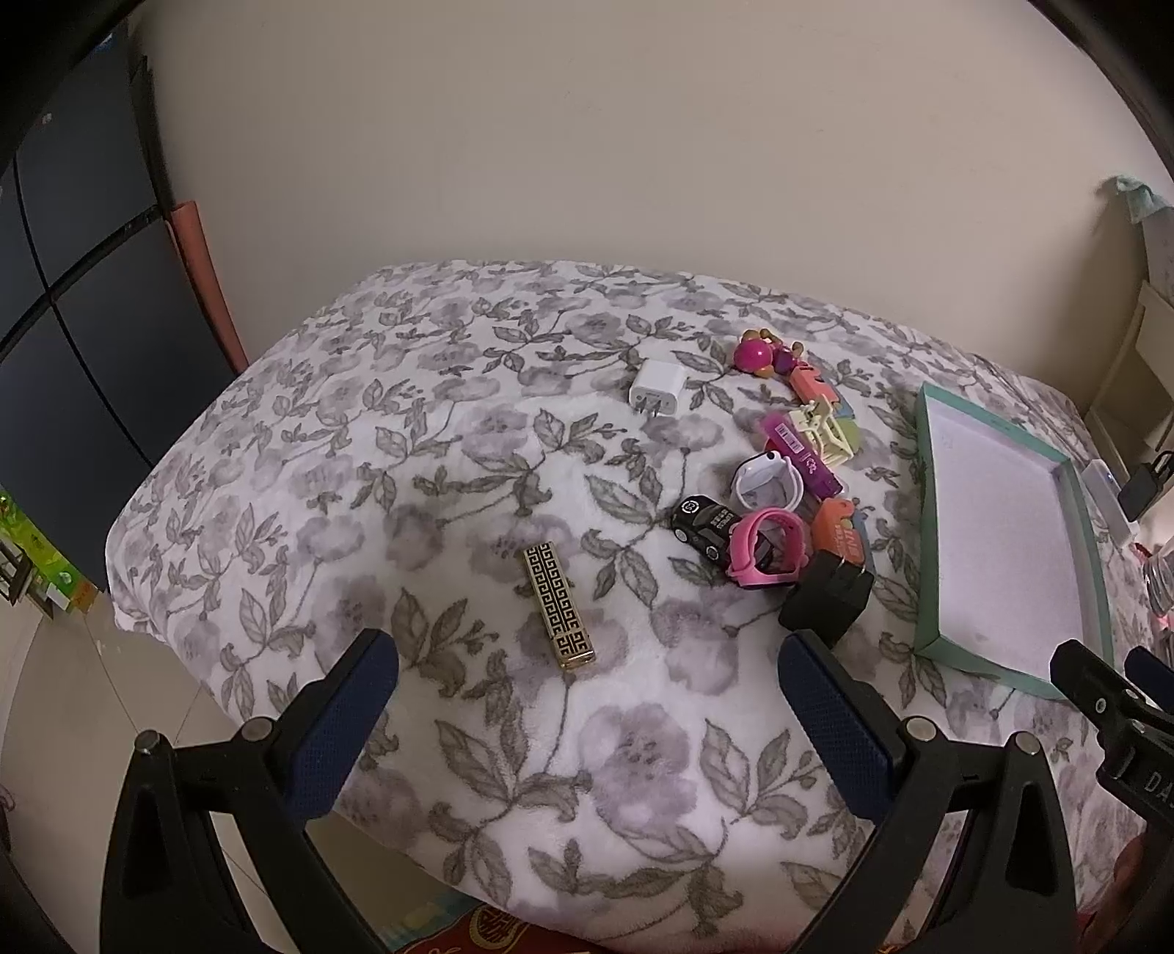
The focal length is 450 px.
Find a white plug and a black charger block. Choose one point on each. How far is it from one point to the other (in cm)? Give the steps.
White plug: pixel (657, 385), depth ≈ 36.7 cm
Black charger block: pixel (827, 599), depth ≈ 21.7 cm
Difference in the image plane ≈ 16.8 cm
Depth difference = 36.7 − 21.7 = 15.0 cm
Distance = √(difference in the image plane² + depth difference²) = √(16.8² + 15.0²) = 22.5 cm
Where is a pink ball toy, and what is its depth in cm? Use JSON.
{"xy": [756, 355], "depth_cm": 39.3}
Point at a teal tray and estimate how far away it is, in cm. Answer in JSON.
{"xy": [926, 514], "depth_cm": 27.8}
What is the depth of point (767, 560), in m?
0.269
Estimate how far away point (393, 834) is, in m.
0.185
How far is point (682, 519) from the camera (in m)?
0.292
